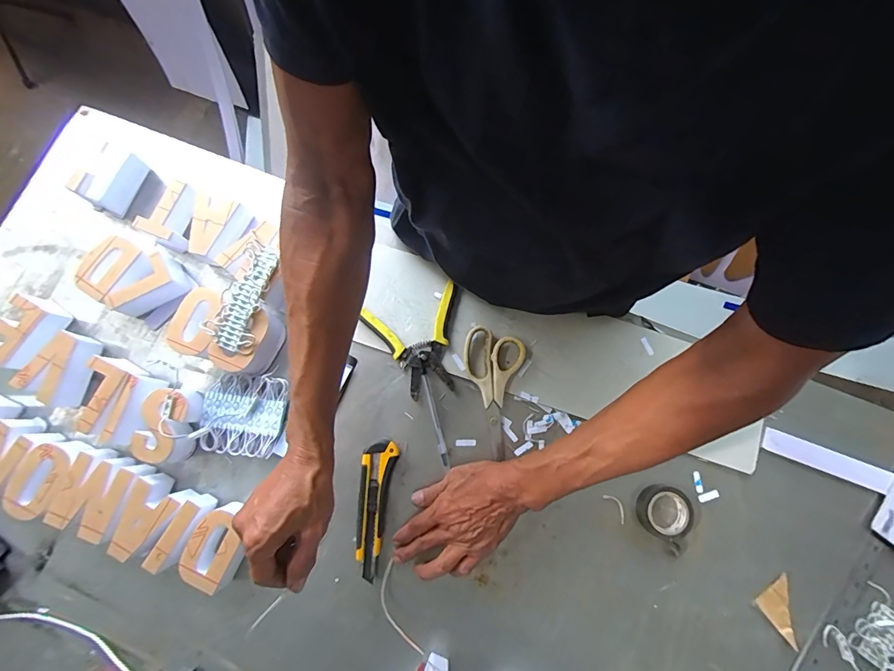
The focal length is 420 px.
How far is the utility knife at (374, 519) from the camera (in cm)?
51.5
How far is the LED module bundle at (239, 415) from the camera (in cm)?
53.0
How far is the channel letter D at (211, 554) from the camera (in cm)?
49.0
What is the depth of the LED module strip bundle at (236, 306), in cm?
52.2
